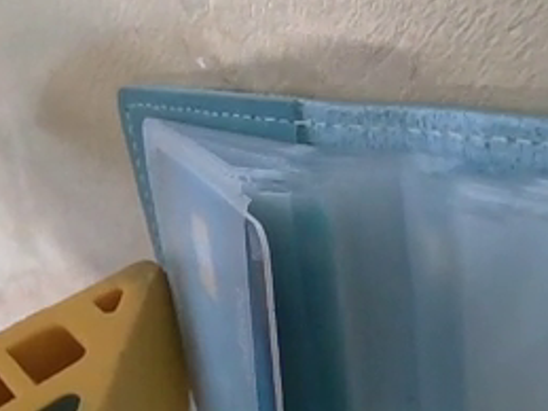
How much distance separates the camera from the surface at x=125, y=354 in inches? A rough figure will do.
5 inches
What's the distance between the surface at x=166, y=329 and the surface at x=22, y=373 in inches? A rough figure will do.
1 inch
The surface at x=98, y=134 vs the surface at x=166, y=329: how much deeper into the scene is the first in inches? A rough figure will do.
1 inch
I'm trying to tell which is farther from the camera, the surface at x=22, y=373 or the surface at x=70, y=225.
the surface at x=70, y=225
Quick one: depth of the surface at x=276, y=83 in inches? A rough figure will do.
4 inches
